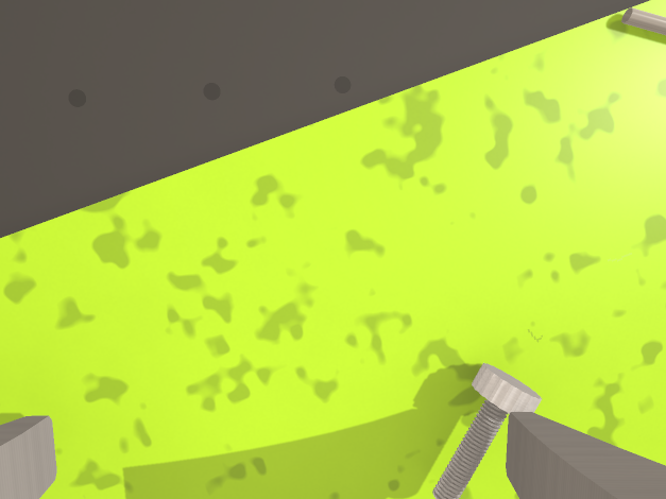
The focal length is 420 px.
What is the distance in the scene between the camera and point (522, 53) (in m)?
0.098

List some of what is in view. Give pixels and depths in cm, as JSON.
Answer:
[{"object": "bolt", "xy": [483, 427], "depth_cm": 9.7}]

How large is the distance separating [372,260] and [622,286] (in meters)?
0.064

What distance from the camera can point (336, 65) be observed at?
9.7cm

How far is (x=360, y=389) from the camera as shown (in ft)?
0.342

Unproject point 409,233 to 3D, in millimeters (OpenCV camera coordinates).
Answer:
(19, -4, 101)

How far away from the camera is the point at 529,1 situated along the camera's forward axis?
0.322 ft

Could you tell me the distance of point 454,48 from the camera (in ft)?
0.322

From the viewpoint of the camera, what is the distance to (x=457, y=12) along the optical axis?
0.097 metres

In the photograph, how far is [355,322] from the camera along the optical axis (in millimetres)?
102

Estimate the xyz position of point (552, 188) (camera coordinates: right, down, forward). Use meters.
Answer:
(0.054, -0.015, 0.101)

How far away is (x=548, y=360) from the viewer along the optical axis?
0.106m

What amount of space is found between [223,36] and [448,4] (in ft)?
0.174

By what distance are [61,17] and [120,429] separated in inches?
3.81

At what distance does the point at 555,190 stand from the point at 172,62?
0.096 m
